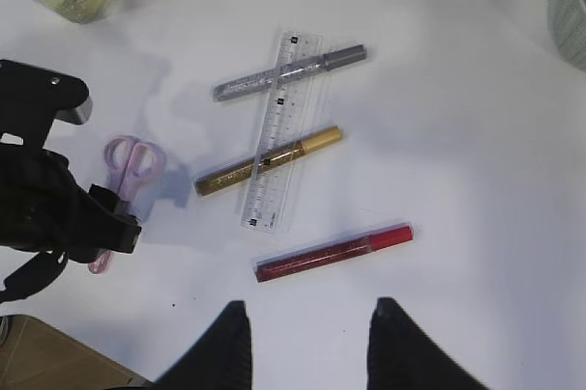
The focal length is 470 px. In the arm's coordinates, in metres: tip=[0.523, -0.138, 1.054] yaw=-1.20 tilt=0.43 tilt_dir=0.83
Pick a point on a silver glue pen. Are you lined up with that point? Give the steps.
Silver glue pen: pixel (291, 70)
Going straight down, the gripper lands at: (365, 231)
Error right in the image ≈ -0.061 m
Error up in the image ≈ 0.130 m
Image right, in the arm's axes = (cos(yaw), sin(yaw)) = (cos(-1.20), sin(-1.20)) = (0.362, -0.932)
Image up, in the arm's axes = (-sin(yaw), cos(yaw)) = (0.932, 0.362)
Move = error right · image right + error up · image up = -0.061 · (0.362, -0.932) + 0.130 · (0.932, 0.362) = (0.099, 0.104) m
Goal = tip + move = (0.523, -0.138) + (0.099, 0.104) = (0.622, -0.034) m
Length of the move = √(0.099² + 0.104²) = 0.144 m
Lined up (within 0.02 m)? 0.144 ≥ 0.02, so no
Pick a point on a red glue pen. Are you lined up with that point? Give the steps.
Red glue pen: pixel (334, 251)
Going straight down, the gripper lands at: (365, 231)
Error right in the image ≈ -0.024 m
Error up in the image ≈ -0.015 m
Image right, in the arm's axes = (cos(yaw), sin(yaw)) = (cos(-1.20), sin(-1.20)) = (0.362, -0.932)
Image up, in the arm's axes = (-sin(yaw), cos(yaw)) = (0.932, 0.362)
Move = error right · image right + error up · image up = -0.024 · (0.362, -0.932) + (-0.015) · (0.932, 0.362) = (-0.023, 0.017) m
Goal = tip + move = (0.523, -0.138) + (-0.023, 0.017) = (0.500, -0.121) m
Length of the move = √((-0.023)² + 0.017²) = 0.029 m
Lined up (within 0.02 m)? 0.029 ≥ 0.02, so no
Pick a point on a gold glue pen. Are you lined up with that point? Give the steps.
Gold glue pen: pixel (266, 160)
Going straight down, the gripper lands at: (365, 231)
Error right in the image ≈ -0.081 m
Error up in the image ≈ 0.057 m
Image right, in the arm's axes = (cos(yaw), sin(yaw)) = (cos(-1.20), sin(-1.20)) = (0.362, -0.932)
Image up, in the arm's axes = (-sin(yaw), cos(yaw)) = (0.932, 0.362)
Move = error right · image right + error up · image up = -0.081 · (0.362, -0.932) + 0.057 · (0.932, 0.362) = (0.024, 0.096) m
Goal = tip + move = (0.523, -0.138) + (0.024, 0.096) = (0.547, -0.042) m
Length of the move = √(0.024² + 0.096²) = 0.099 m
Lined up (within 0.02 m)? 0.099 ≥ 0.02, so no
